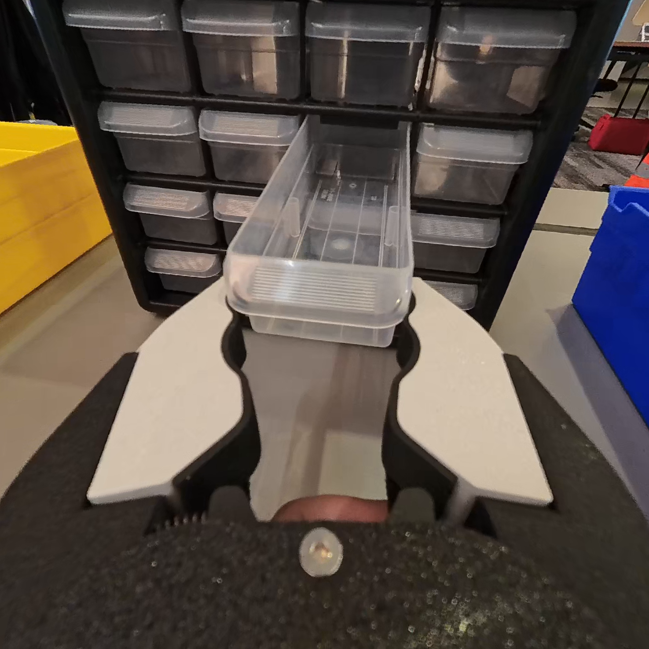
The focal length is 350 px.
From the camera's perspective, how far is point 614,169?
2954 mm

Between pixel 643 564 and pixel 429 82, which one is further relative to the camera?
pixel 429 82

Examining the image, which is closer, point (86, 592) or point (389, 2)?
point (86, 592)

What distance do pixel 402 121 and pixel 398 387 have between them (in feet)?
0.508

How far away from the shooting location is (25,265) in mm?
291

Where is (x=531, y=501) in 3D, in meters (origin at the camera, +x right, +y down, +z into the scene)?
(0.035, 0.029, 0.061)

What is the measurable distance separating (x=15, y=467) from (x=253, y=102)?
0.760ft

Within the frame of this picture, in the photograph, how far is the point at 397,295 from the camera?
10.0 centimetres

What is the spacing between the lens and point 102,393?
0.079 meters

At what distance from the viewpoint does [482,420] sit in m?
0.074

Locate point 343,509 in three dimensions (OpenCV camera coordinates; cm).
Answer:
(1.0, 9.0, 18.0)

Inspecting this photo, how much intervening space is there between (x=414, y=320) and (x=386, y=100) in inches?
5.33

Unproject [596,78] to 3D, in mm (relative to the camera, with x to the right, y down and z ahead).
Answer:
(117, -106, 146)

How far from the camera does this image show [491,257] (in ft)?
0.705

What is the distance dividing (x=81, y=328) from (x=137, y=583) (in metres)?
0.283

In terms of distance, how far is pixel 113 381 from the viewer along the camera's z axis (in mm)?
82

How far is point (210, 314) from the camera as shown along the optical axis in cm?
10.3

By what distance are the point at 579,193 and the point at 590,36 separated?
51.5cm

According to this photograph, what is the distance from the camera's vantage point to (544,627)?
4.5 centimetres
